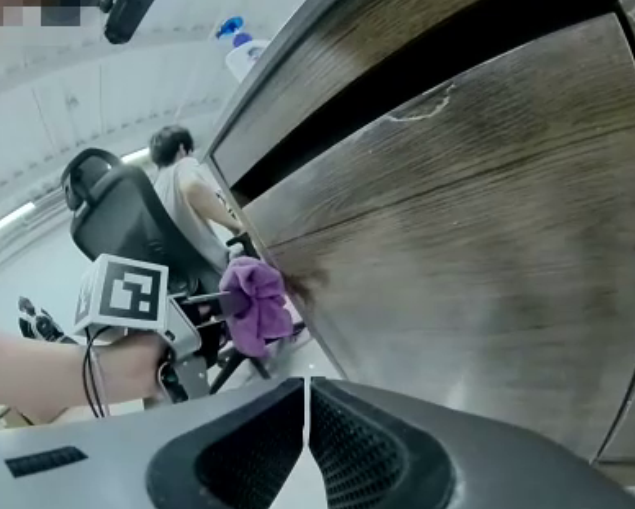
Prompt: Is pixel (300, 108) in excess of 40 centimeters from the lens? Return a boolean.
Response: False

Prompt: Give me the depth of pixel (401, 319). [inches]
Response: About 9.6 inches.

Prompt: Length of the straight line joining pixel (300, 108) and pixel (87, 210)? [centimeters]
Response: Looks like 89.4 centimeters.

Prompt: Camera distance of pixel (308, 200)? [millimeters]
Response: Looks like 233 millimeters.

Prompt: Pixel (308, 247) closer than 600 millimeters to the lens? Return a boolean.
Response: True

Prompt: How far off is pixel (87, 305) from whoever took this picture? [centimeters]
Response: 15.9 centimeters.

